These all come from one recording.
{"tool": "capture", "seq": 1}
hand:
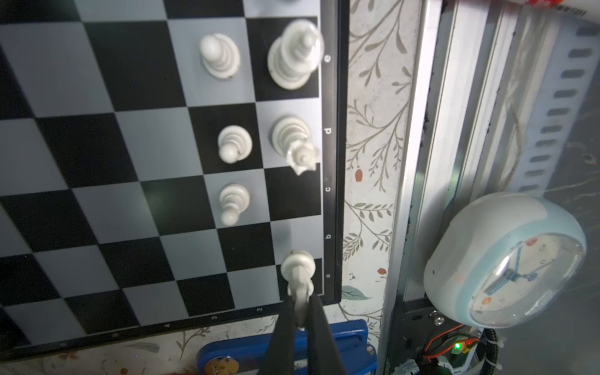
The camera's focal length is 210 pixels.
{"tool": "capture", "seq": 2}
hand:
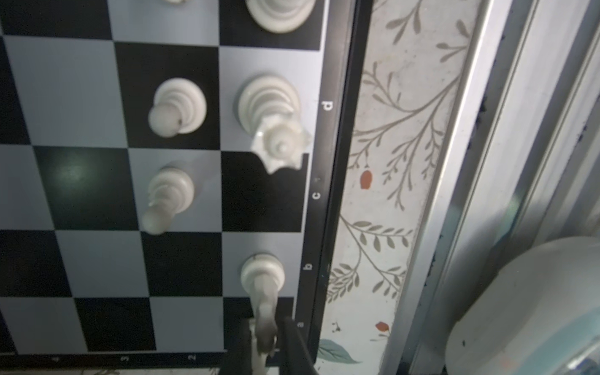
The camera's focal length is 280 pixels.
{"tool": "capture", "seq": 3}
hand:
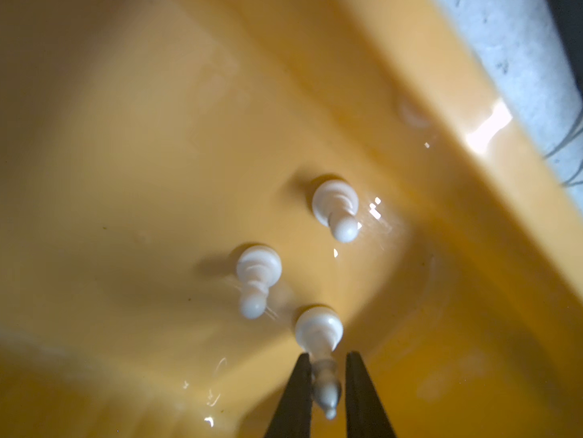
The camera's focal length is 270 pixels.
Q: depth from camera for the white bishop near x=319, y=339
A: Roughly 104 mm.
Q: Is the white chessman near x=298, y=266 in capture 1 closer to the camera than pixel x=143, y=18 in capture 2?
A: No.
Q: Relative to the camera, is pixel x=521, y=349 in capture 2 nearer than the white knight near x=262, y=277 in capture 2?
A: No.
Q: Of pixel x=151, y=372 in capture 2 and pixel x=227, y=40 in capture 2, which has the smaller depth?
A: Pixel x=227, y=40 in capture 2.
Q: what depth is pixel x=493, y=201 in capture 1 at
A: Roughly 145 mm.
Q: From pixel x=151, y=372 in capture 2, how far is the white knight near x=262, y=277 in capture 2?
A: Roughly 113 mm.
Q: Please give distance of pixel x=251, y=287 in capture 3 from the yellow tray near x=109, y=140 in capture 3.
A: Roughly 59 mm.
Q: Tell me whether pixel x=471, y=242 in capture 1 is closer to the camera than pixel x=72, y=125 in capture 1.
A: No.
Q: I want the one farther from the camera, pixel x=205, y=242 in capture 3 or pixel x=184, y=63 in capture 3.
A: Pixel x=205, y=242 in capture 3.
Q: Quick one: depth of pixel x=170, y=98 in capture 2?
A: Roughly 78 mm.
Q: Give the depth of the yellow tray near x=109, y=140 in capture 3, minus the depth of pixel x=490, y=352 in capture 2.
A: -57 mm.
